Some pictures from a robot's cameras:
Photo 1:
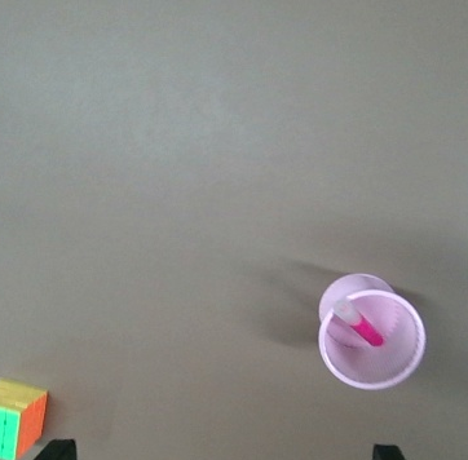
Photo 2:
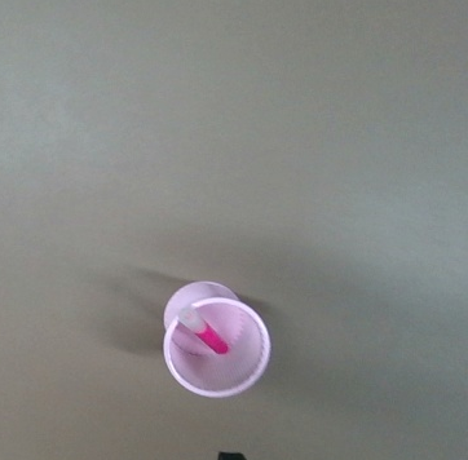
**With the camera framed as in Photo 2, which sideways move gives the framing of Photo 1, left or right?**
left

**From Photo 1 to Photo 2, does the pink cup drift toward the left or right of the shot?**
left

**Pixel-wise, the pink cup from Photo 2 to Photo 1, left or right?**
right

